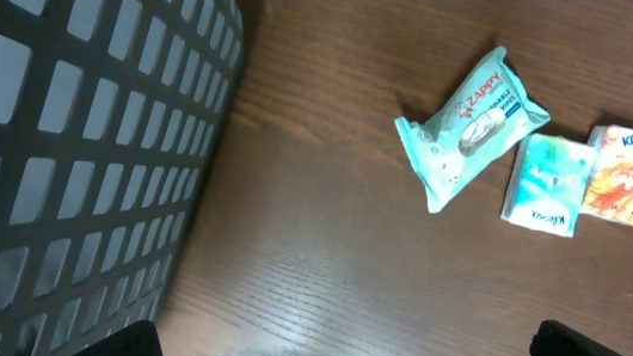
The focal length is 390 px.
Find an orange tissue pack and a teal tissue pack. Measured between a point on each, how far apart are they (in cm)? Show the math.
Orange tissue pack: pixel (626, 175), depth ≈ 29.7 cm
Teal tissue pack: pixel (548, 183), depth ≈ 30.3 cm
Offset in the image plane ≈ 5.9 cm
Depth offset = 30.3 − 29.7 = 0.6 cm
Distance = √(offset in the image plane² + depth offset²) = √(5.9² + 0.6²) = 5.9 cm
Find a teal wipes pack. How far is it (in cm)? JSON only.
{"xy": [473, 128], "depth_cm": 29.6}
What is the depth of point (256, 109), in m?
0.348
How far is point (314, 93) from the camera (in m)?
0.343
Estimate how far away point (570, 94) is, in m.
0.327
